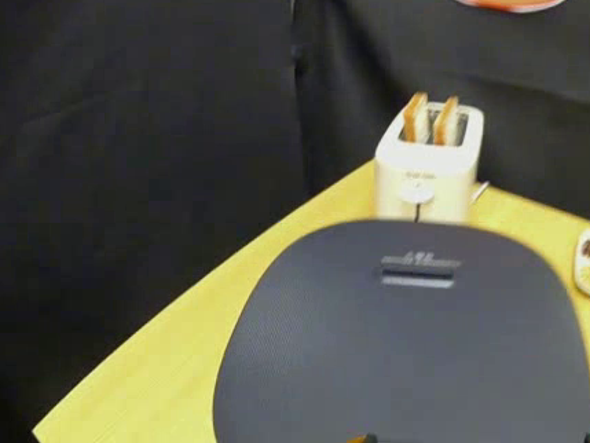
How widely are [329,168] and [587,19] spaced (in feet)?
2.128

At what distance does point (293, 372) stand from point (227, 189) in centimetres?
77.5

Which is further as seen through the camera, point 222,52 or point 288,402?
point 222,52

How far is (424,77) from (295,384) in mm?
706

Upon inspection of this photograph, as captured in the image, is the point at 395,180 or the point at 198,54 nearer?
the point at 395,180

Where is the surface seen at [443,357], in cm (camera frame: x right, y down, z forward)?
(7.6, 8.3, 21.6)

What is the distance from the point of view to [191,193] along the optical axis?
0.930 metres

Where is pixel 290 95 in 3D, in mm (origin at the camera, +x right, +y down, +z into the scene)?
(-28, -304, 936)

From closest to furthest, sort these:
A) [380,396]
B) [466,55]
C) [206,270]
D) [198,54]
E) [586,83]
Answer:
1. [380,396]
2. [586,83]
3. [466,55]
4. [198,54]
5. [206,270]

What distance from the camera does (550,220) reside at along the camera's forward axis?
0.560 m

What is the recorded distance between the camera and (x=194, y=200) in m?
0.940

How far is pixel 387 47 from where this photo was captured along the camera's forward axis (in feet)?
2.531

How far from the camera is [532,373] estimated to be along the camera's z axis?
0.628 ft

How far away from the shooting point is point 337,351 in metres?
0.235

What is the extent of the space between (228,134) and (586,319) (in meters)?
0.770

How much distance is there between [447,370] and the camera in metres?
0.208

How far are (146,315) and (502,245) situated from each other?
0.888 meters

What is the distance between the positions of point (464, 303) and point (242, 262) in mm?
379

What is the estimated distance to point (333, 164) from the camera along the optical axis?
1000 millimetres

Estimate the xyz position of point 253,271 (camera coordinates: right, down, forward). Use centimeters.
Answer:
(-5.5, 7.0, 56.5)

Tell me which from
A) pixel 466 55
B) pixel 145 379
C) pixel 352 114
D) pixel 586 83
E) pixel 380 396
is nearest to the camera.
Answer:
pixel 380 396

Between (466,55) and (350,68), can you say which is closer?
(466,55)

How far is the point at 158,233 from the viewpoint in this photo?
3.031 ft
